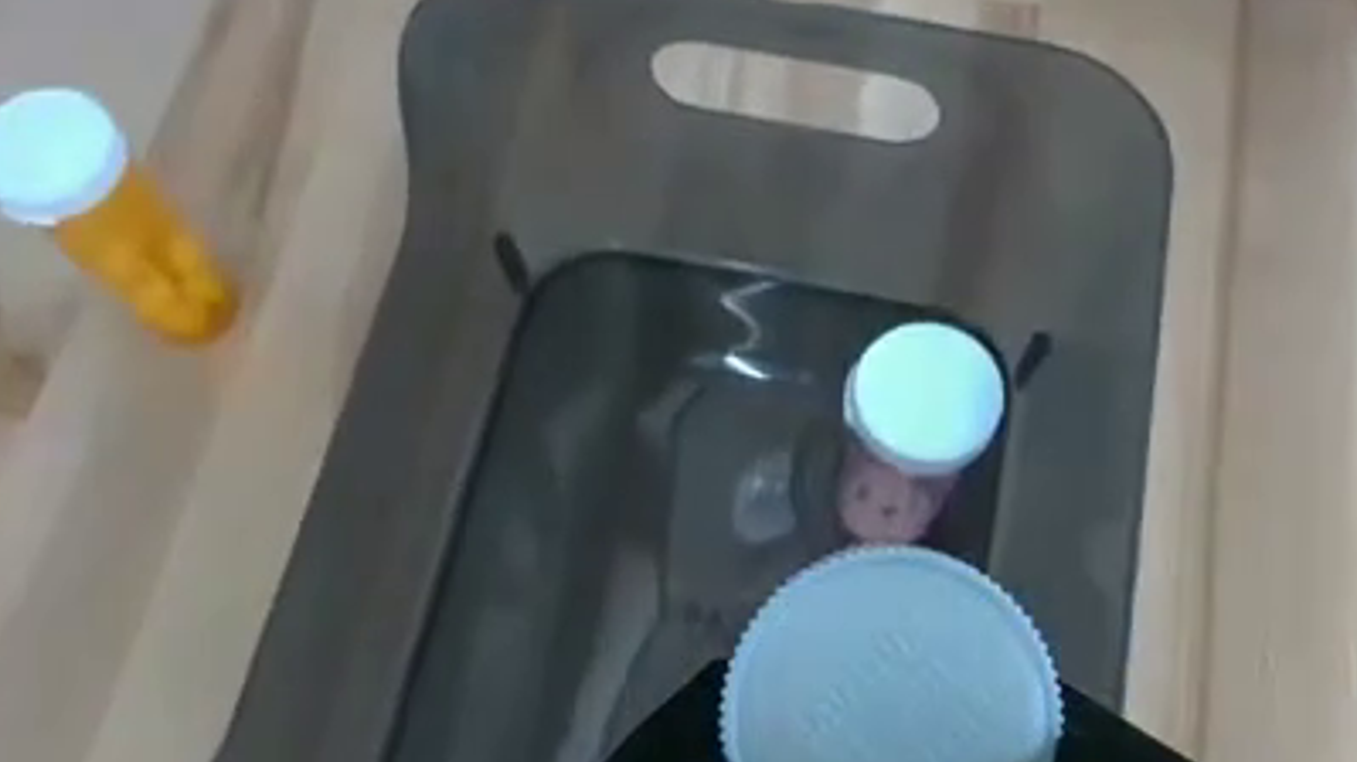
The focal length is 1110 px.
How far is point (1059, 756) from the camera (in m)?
0.085
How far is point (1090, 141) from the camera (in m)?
0.207
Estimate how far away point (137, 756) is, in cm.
23.4
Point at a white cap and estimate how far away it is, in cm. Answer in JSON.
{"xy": [52, 154], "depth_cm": 21.2}
